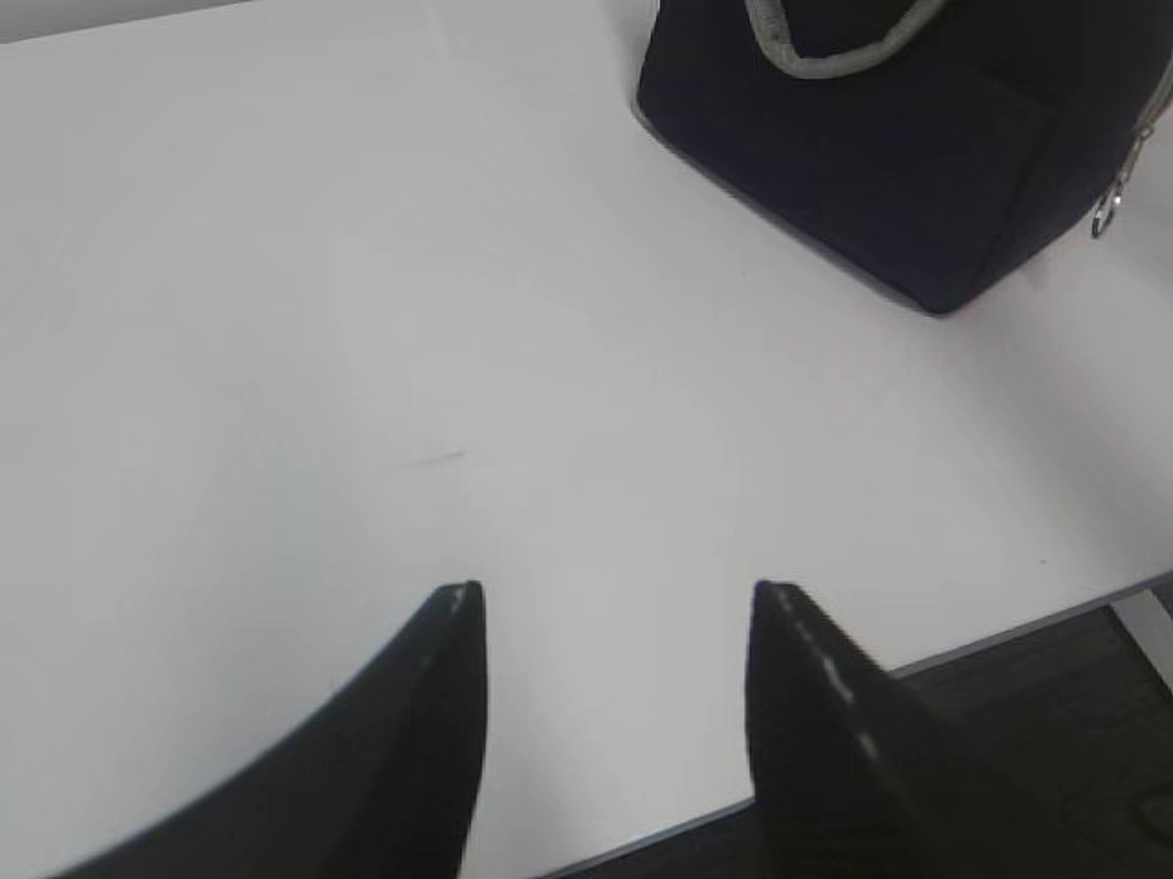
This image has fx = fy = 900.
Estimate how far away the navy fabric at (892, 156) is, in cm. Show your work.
True size ≈ 22.8 cm
Edges: (690, 156), (1122, 156)
Size in the image = 1122 − 690 = 432 px
Distance from the camera = focal length × true size / size in the image = 900 × 22.8 / 432 = 47.5 cm
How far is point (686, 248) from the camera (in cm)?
51.8
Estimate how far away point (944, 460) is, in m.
0.430
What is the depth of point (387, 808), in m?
0.072
